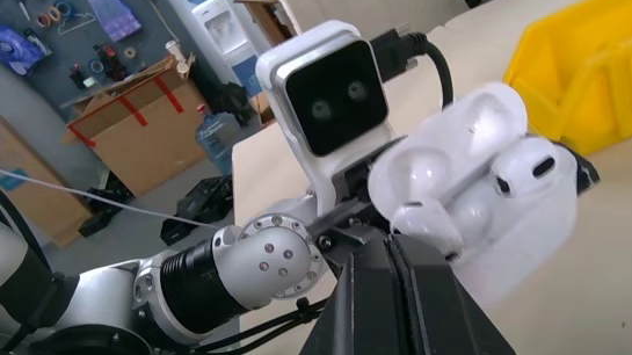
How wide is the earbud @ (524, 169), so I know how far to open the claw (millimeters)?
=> approx. 17mm
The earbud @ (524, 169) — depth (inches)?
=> approx. 4.8in
